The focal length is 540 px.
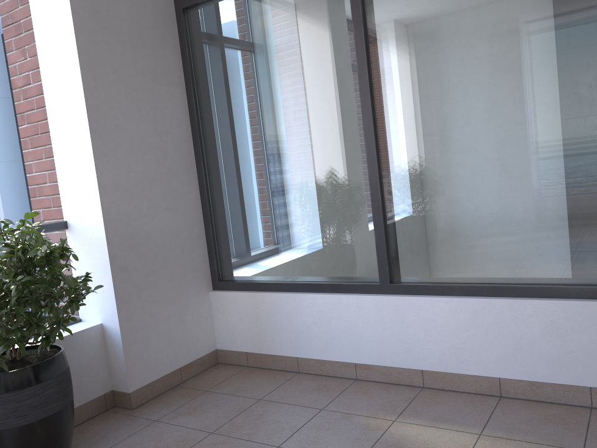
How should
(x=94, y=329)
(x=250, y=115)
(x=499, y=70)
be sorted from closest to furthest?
(x=499, y=70) → (x=94, y=329) → (x=250, y=115)

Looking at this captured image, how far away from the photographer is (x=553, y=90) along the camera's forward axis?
243 cm

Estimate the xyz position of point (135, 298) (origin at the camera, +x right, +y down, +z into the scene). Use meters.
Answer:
(-0.94, 0.43, 3.13)

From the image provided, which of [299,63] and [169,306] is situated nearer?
[299,63]

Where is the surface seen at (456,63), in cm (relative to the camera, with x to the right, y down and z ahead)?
(77, -78, 264)

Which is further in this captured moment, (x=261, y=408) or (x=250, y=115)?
(x=250, y=115)

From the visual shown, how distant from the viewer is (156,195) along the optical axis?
10.8 ft

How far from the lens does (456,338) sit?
277 cm

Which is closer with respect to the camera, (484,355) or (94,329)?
(484,355)

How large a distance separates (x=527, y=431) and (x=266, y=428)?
3.92 feet

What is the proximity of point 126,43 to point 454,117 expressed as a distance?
192cm

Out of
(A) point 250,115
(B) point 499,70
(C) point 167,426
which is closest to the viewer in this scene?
(B) point 499,70

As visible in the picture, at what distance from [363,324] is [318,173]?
2.97 ft

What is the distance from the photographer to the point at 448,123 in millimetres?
2704

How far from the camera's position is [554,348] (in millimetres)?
2525

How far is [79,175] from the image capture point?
3.03 meters

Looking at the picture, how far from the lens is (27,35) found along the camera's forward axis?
3.10 m

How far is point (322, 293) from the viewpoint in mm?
3196

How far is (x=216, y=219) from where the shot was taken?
3607 mm

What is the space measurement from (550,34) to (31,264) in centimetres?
246

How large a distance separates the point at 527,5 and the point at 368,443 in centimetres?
209

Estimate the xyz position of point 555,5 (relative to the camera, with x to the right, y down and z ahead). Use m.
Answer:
(1.13, -0.96, 2.38)

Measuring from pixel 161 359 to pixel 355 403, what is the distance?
48.0 inches
